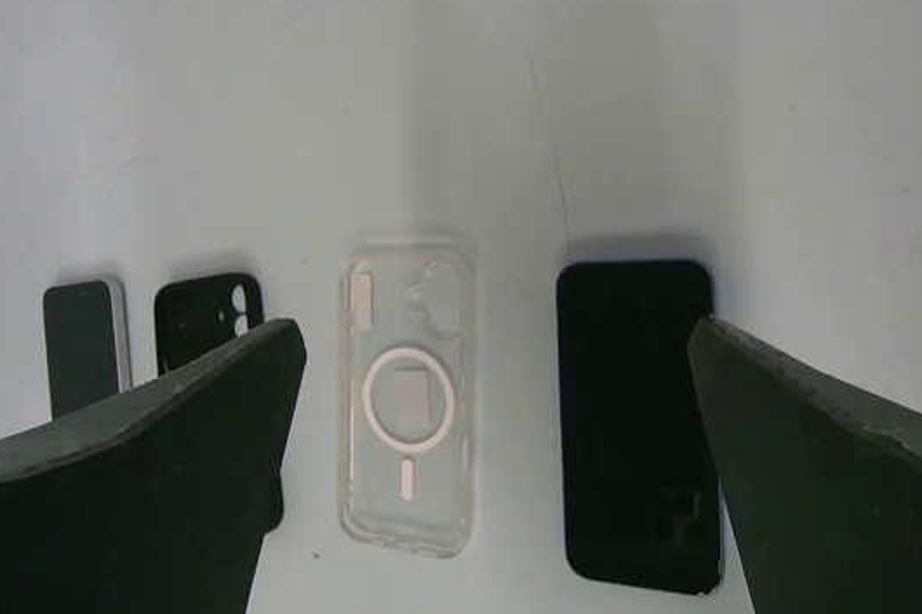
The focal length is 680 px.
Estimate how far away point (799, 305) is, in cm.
28.5
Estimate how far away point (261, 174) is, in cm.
40.4
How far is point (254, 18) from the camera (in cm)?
41.0
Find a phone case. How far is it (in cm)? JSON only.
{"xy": [406, 496], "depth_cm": 35.5}
